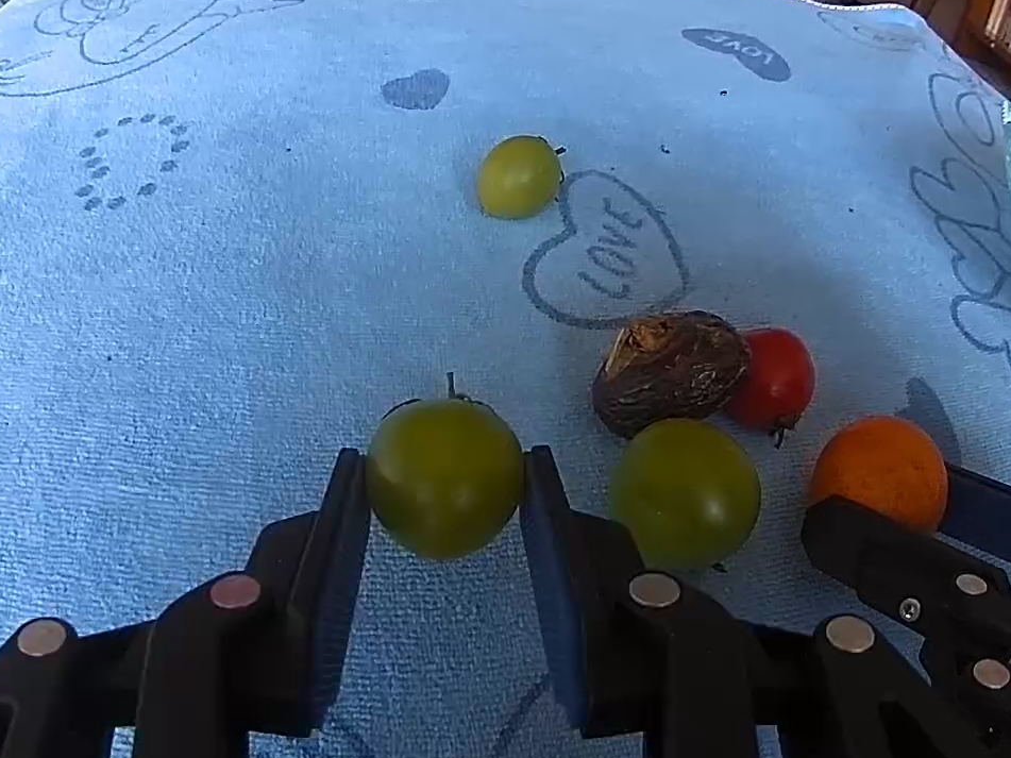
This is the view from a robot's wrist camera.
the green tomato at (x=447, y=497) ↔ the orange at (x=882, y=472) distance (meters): 0.103
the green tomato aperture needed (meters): 0.029
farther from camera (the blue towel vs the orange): blue towel
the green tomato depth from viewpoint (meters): 0.107
